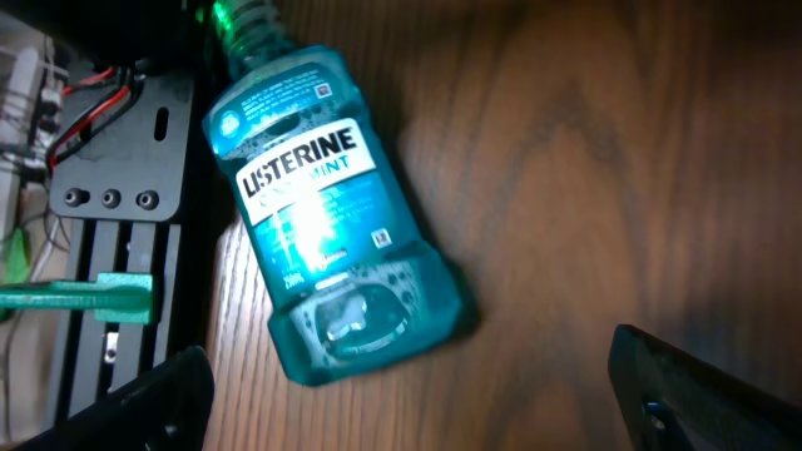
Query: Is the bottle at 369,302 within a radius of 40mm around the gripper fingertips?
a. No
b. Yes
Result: a.
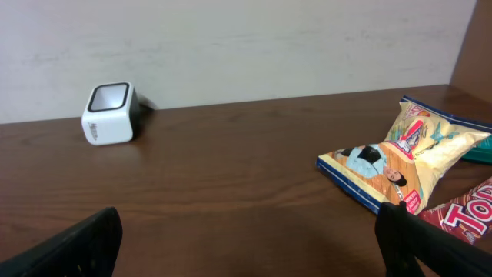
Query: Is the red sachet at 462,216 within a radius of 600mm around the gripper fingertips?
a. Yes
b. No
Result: a.
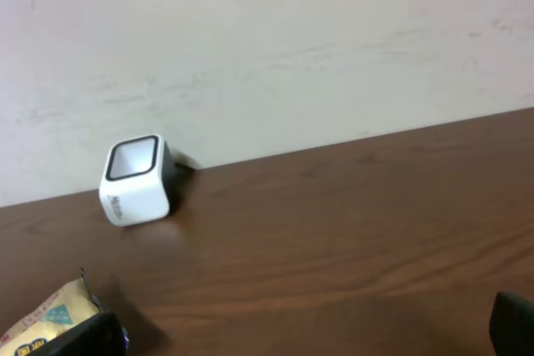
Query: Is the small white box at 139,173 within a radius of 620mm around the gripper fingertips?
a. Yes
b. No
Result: a.
